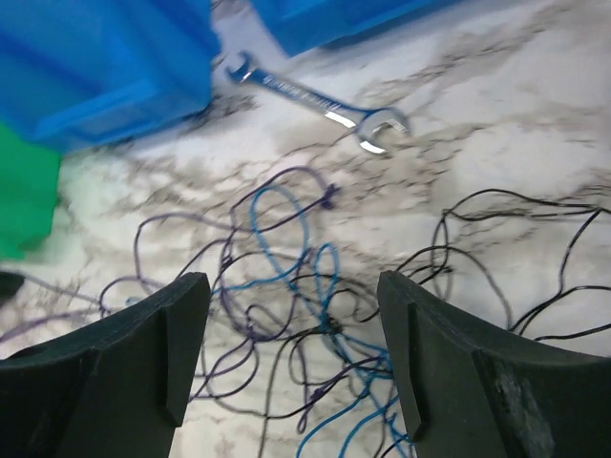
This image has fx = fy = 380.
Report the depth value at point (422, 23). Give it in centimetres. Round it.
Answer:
23 centimetres.
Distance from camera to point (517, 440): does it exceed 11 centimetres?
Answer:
No.
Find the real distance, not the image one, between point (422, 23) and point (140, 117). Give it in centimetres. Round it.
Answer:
20 centimetres.
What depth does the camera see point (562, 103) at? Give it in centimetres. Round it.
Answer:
19 centimetres.
